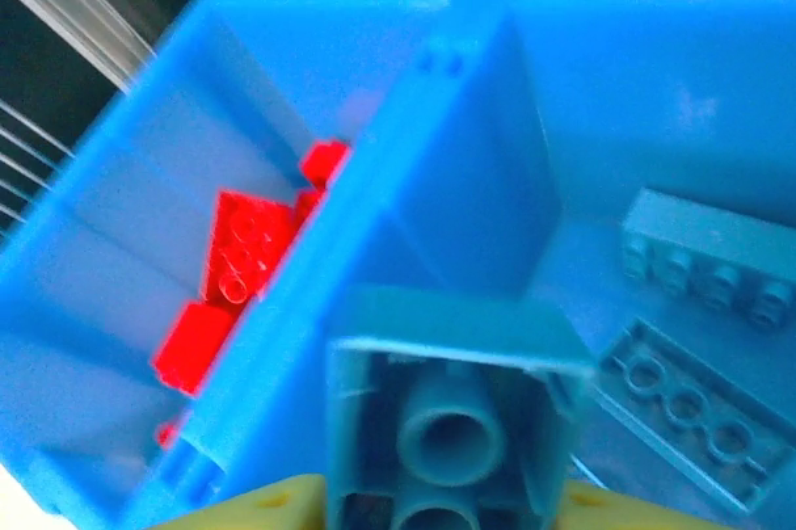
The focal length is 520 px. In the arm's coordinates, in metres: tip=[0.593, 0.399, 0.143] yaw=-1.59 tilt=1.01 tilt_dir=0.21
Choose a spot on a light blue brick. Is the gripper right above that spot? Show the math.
Light blue brick: at (446, 436)
Where the gripper would land: (429, 500)
Offset right in the picture ≈ 0.010 m
Offset up in the picture ≈ 0.005 m
Picture right, in the arm's axes = (cos(yaw), sin(yaw)) = (cos(-1.59), sin(-1.59)) = (-0.019, -1.000)
Picture up, in the arm's axes = (-sin(yaw), cos(yaw)) = (1.000, -0.019)
Move = offset right × picture right + offset up × picture up = 0.010 × (-0.019, -1.000) + 0.005 × (1.000, -0.019) = (0.005, -0.010) m
Goal = tip + move = (0.593, 0.399) + (0.005, -0.010) = (0.598, 0.389) m
Length of the move = √(0.005² + (-0.010)²) = 0.011 m
Lined up (within 0.02 m)? 0.011 < 0.02, so yes
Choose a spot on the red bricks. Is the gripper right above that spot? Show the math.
Red bricks: at (244, 272)
Where the gripper would land: (429, 500)
Offset right in the picture ≈ -0.123 m
Offset up in the picture ≈ 0.127 m
Picture right, in the arm's axes = (cos(yaw), sin(yaw)) = (cos(-1.59), sin(-1.59)) = (-0.019, -1.000)
Picture up, in the arm's axes = (-sin(yaw), cos(yaw)) = (1.000, -0.019)
Move = offset right × picture right + offset up × picture up = -0.123 × (-0.019, -1.000) + 0.127 × (1.000, -0.019) = (0.129, 0.121) m
Goal = tip + move = (0.593, 0.399) + (0.129, 0.121) = (0.722, 0.520) m
Length of the move = √(0.129² + 0.121²) = 0.177 m
Lined up (within 0.02 m)? 0.177 ≥ 0.02, so no
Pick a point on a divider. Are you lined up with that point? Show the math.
Divider: at (394, 238)
Where the gripper would land: (429, 500)
Offset right in the picture ≈ -0.013 m
Offset up in the picture ≈ 0.071 m
Picture right, in the arm's axes = (cos(yaw), sin(yaw)) = (cos(-1.59), sin(-1.59)) = (-0.019, -1.000)
Picture up, in the arm's axes = (-sin(yaw), cos(yaw)) = (1.000, -0.019)
Move = offset right × picture right + offset up × picture up = -0.013 × (-0.019, -1.000) + 0.071 × (1.000, -0.019) = (0.071, 0.012) m
Goal = tip + move = (0.593, 0.399) + (0.071, 0.012) = (0.664, 0.411) m
Length of the move = √(0.071² + 0.012²) = 0.072 m
Lined up (within 0.02 m)? 0.072 ≥ 0.02, so no
